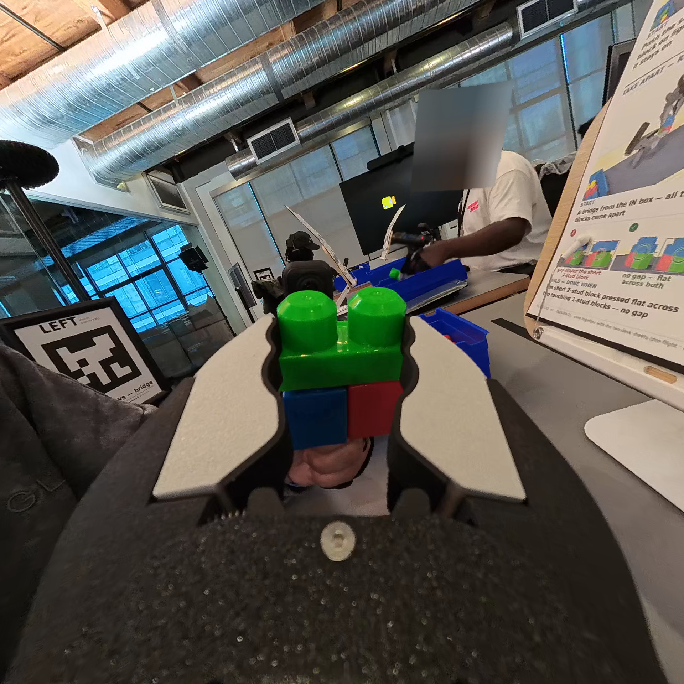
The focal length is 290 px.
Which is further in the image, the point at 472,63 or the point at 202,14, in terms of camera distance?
the point at 472,63

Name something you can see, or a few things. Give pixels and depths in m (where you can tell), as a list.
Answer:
- framed black-and-white marker (86, 356): 0.677 m
- blue bin (460, 342)
- white shirt (514, 192): 1.043 m
- board (630, 259): 0.217 m

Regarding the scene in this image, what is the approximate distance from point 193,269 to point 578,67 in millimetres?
6179

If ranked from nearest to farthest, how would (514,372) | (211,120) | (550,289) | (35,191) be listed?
(550,289)
(514,372)
(35,191)
(211,120)

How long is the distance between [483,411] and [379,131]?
5.54m

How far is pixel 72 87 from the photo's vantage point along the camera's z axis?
2.15 m

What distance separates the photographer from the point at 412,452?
0.07 metres

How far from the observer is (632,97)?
239 millimetres

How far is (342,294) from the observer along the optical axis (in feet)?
4.65

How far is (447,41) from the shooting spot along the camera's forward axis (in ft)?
12.38

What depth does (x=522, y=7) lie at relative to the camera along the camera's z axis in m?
3.42

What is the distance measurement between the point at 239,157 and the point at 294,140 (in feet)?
2.76

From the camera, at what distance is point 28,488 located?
32.0 centimetres

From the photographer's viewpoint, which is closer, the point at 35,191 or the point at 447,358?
the point at 447,358

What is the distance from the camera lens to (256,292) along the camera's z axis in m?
2.51

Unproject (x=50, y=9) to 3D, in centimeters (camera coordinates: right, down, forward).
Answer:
(-218.9, -250.0, 215.5)

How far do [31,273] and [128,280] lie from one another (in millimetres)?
1312

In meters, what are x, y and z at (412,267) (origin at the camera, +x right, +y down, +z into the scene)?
(0.258, -0.276, 1.056)
